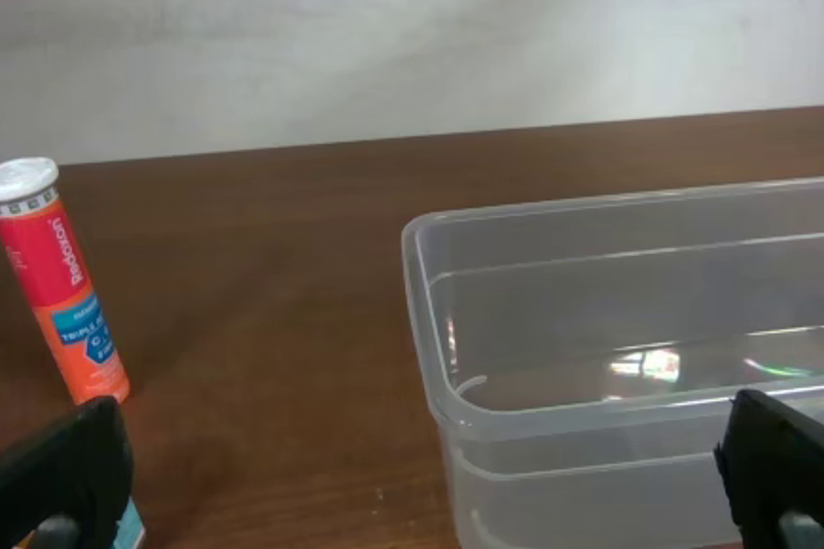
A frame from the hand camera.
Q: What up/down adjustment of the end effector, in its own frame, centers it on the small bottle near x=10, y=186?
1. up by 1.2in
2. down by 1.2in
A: 2.
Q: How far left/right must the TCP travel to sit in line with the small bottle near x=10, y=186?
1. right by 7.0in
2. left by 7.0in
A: 2.
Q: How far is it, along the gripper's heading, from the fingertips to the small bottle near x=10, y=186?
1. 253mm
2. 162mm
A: 2.
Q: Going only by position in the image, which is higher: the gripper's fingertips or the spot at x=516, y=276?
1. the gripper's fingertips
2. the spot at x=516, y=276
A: 2.
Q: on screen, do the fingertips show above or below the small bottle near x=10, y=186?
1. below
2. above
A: 1.
